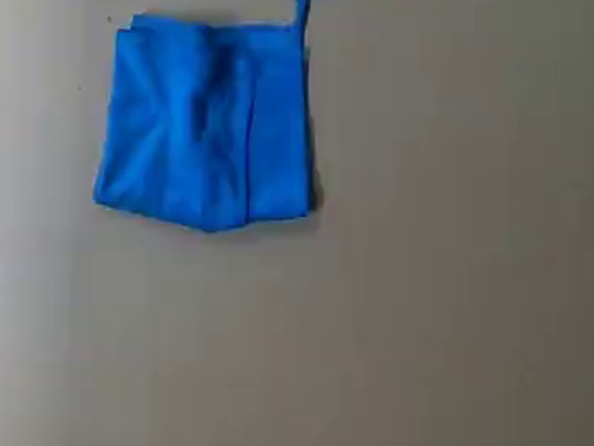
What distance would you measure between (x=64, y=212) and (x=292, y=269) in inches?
7.41

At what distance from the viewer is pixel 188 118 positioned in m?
0.48

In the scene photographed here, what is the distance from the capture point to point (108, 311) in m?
0.52

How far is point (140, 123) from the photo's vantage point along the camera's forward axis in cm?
49.4

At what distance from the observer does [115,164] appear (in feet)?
1.62

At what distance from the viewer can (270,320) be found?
541mm

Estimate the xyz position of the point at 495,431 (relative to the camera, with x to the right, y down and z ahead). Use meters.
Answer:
(0.167, 0.178, 0.581)

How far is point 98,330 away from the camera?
1.714ft

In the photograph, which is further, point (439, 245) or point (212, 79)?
point (439, 245)

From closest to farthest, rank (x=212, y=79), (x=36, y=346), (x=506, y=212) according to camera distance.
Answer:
1. (x=212, y=79)
2. (x=36, y=346)
3. (x=506, y=212)

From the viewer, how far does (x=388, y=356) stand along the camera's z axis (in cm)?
55.8

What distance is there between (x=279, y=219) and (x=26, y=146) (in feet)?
0.67

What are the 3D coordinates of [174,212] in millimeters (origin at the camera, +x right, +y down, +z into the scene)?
(-95, -8, 504)

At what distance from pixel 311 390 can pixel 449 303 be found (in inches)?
5.27

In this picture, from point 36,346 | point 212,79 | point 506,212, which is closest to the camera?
point 212,79

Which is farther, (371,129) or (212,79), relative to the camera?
(371,129)

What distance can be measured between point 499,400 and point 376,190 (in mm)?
210

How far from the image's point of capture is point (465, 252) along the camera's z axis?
21.80 inches

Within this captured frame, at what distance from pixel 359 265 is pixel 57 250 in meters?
0.24

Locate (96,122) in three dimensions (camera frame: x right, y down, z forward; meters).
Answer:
(-0.155, -0.078, 0.499)

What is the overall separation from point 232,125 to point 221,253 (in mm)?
102

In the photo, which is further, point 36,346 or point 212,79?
point 36,346

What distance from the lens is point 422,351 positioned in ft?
1.84
